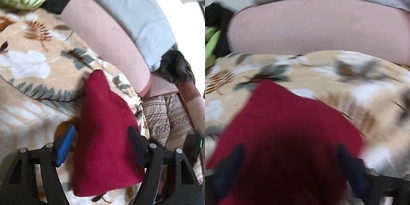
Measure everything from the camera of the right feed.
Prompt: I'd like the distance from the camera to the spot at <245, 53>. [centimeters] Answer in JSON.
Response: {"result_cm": 39.2}

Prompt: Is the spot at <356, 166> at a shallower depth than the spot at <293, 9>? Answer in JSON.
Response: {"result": true}

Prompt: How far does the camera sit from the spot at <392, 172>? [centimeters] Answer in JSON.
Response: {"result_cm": 14.3}

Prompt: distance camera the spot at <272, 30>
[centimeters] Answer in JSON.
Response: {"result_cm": 35.2}

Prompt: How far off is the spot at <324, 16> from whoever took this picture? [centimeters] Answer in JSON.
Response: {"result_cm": 31.4}

